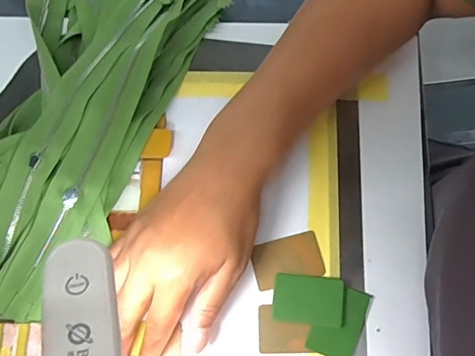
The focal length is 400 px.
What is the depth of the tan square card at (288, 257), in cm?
31.1
